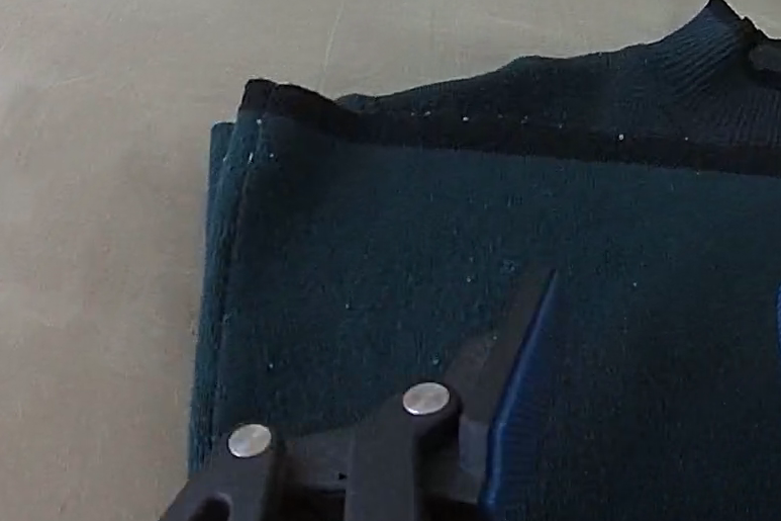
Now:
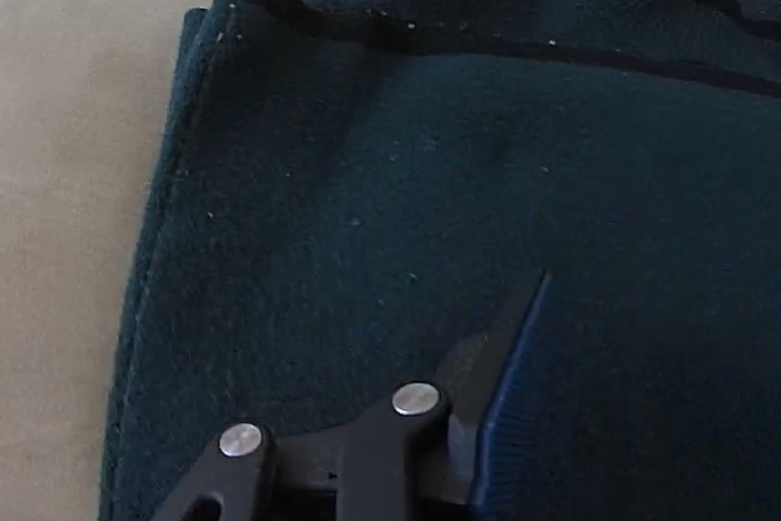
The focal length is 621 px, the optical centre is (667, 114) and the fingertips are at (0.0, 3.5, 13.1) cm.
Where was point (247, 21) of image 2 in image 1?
[277, 137]
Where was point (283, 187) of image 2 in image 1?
[344, 321]
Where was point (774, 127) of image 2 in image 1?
out of view
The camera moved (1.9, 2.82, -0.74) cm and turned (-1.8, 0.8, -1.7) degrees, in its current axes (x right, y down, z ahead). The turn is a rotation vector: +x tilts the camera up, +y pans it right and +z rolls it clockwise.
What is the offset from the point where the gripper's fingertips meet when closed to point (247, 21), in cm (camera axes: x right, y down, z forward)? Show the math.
Match in image 1: (277, 137)
Lens distortion: too large to triangulate
Depth ~ 16.6 cm
Right of the camera ~ -13.6 cm
Down from the camera ~ -3.0 cm
From the fingertips = (right, down, depth) - fingertips = (-13.6, -3.0, 16.6) - (0.0, 3.5, 13.1) = (-13.6, -6.5, 3.5) cm
Is that point where the fingertips would close? no
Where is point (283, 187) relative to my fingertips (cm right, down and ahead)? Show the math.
Match in image 1: (344, 321)
Lens distortion: too large to triangulate
Depth ~ 14.9 cm
Right of the camera ~ -10.7 cm
Down from the camera ~ 2.0 cm
From the fingertips = (right, down, depth) - fingertips = (-10.7, 2.0, 14.9) - (0.0, 3.5, 13.1) = (-10.7, -1.5, 1.8) cm
Is that point where the fingertips would close? no
